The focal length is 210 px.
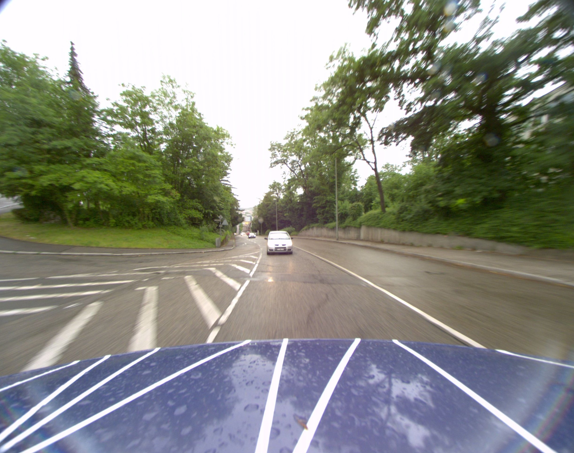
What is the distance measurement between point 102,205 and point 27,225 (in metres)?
6.14

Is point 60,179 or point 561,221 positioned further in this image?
point 60,179

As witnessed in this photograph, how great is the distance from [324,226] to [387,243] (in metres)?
15.7

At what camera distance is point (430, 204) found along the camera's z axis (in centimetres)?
1263

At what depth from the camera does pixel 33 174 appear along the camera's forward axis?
15.9 metres

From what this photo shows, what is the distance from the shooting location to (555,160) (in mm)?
7142

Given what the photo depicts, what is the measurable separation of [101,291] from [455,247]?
15.1 m

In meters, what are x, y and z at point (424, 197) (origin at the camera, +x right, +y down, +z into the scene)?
(8.09, -1.71, 12.64)

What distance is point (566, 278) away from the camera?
5.59 metres

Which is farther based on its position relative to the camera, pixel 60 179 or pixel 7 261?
pixel 60 179

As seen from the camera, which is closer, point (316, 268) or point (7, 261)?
point (316, 268)

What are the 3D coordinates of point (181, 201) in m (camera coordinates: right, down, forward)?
(-12.02, -2.86, 24.43)

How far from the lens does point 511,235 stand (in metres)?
8.65

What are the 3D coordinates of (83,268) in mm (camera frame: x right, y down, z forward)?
(-9134, 1878, 9477)

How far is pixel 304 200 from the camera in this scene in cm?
4233

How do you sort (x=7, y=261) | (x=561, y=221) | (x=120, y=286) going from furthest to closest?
(x=7, y=261) → (x=561, y=221) → (x=120, y=286)

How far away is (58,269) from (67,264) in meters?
1.56

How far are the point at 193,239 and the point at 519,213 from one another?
23334mm

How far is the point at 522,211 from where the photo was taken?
8.94 meters

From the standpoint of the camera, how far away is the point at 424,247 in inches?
514

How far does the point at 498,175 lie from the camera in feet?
35.4

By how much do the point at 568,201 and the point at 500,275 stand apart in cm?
420

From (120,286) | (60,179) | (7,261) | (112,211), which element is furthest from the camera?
(112,211)
